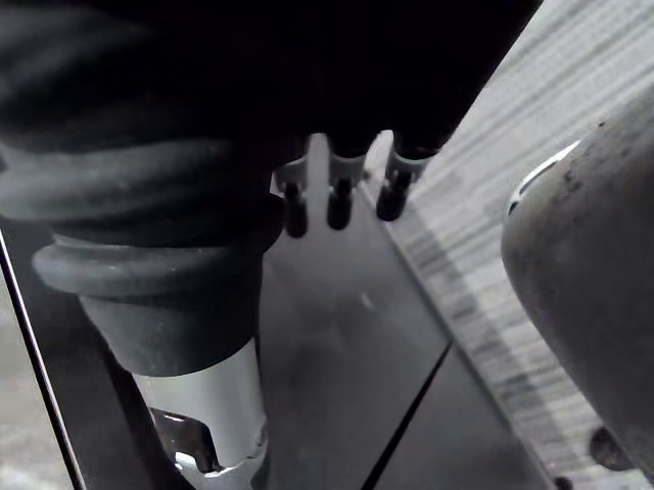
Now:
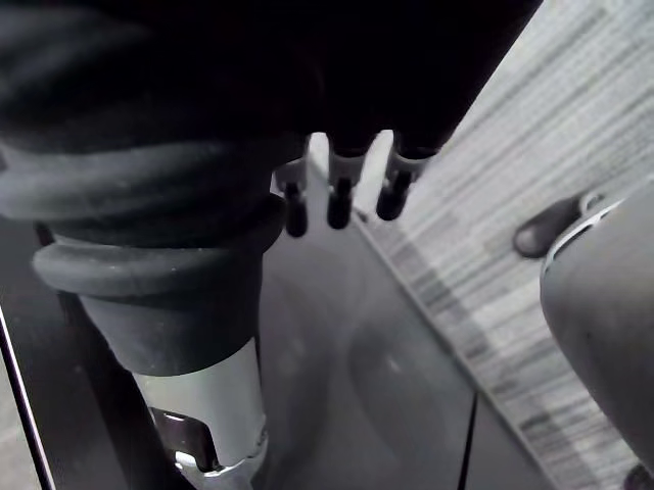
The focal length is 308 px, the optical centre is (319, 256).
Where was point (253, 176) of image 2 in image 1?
on the gripper
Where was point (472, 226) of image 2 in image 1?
[474, 187]
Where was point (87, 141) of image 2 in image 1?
on the gripper
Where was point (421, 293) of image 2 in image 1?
[415, 254]
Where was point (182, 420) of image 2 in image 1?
on the gripper
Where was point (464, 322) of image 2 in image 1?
[455, 284]
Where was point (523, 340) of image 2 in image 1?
[511, 303]
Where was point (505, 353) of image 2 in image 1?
[492, 315]
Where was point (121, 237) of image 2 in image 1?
on the gripper
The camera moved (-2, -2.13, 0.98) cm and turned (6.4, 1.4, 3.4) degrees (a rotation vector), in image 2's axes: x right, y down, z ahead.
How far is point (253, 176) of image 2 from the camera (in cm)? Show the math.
Match in image 1: it moves with the camera, so can't triangulate
Depth ≈ 5.2 cm
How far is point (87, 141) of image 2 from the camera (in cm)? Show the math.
Match in image 1: it moves with the camera, so can't triangulate
Depth ≈ 4.0 cm
